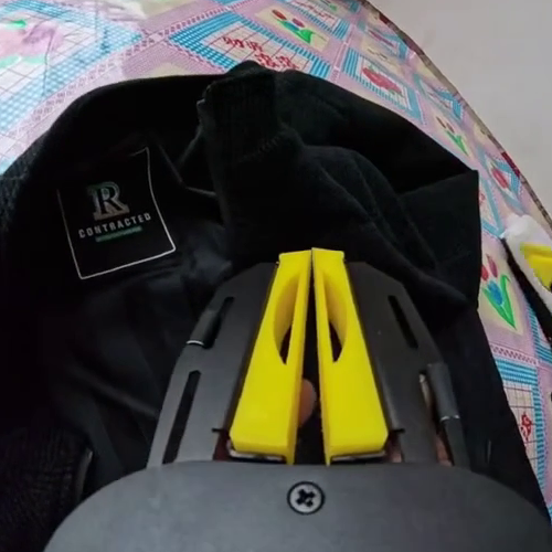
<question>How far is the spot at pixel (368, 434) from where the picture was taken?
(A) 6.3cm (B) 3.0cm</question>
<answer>A</answer>
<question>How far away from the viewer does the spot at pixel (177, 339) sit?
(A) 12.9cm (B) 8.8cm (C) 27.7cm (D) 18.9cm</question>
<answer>D</answer>
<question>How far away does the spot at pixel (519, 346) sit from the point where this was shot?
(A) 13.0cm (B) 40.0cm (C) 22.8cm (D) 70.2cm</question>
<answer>B</answer>
